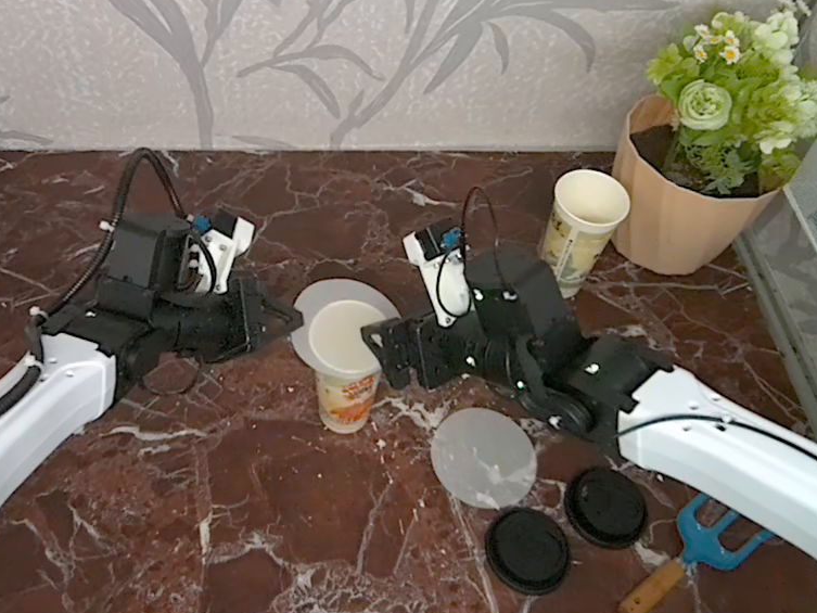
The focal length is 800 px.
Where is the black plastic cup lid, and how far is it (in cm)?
(528, 554), 83.5 cm
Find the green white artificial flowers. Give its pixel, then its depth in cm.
(744, 105), 87.9 cm
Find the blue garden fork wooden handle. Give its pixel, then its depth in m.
(702, 547), 0.849 m
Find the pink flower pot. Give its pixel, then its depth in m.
(663, 222), 0.993 m
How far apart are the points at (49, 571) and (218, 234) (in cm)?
40.5
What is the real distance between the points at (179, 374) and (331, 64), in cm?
49.0
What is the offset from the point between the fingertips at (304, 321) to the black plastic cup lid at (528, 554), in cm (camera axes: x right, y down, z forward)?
23.5, 24.5, 0.9
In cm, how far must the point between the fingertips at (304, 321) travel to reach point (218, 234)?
12.9
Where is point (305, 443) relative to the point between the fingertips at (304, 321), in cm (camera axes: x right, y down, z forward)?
0.1, 15.6, 11.1
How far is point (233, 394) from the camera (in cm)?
97.4
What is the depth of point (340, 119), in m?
1.24
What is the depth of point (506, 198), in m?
1.18
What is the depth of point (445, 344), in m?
0.72
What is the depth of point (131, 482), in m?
0.91
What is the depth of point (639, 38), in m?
1.12
